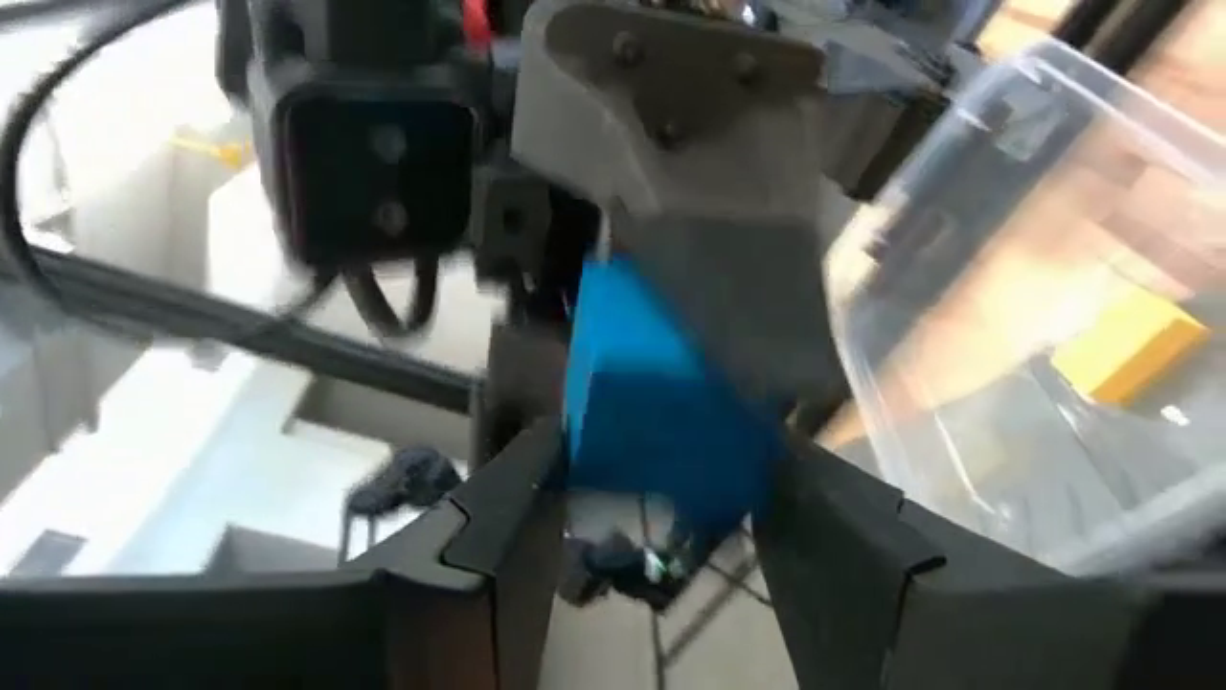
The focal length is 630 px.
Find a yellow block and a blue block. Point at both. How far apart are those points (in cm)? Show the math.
Yellow block: at (1117, 357), depth ~ 35.7 cm
Blue block: at (671, 439), depth ~ 9.5 cm
Difference in the image plane ~ 28.6 cm
Depth difference = 35.7 - 9.5 = 26.2 cm
Total distance = sqrt(difference in the image plane**2 + depth difference**2) = sqrt(28.6**2 + 26.2**2) = 38.8 cm
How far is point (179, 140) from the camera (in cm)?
287.5
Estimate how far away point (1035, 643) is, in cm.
4.4
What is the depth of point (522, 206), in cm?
16.3
